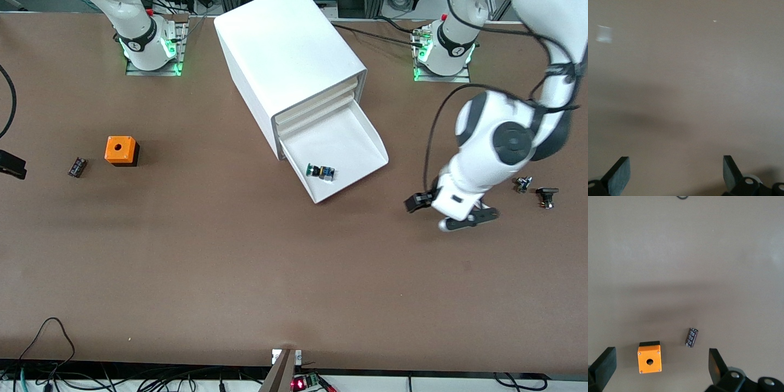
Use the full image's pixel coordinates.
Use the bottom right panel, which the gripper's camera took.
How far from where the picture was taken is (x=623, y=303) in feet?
1.655

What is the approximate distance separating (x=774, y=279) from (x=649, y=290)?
1.461ft

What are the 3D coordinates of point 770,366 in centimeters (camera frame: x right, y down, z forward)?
(34.1, 29.5, 66.2)

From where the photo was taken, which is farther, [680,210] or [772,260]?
[772,260]

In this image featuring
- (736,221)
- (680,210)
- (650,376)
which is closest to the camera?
(680,210)

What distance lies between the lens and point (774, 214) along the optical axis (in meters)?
0.546

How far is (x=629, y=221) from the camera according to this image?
463mm

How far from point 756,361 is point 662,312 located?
43.2 cm

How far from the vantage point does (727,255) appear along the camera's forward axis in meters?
0.541

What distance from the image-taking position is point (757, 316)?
1.989ft

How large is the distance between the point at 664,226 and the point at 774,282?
1.422 feet

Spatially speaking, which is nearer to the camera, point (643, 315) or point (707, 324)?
point (643, 315)

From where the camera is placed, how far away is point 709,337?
586 mm

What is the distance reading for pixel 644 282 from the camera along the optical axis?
1.659ft

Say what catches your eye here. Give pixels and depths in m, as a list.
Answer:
- cube (649,358): 0.492 m
- component (691,337): 0.547 m

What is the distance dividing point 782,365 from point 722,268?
1.589 ft

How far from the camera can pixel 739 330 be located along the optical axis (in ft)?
1.979

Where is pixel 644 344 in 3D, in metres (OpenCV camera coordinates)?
(-0.144, 0.173, 0.531)
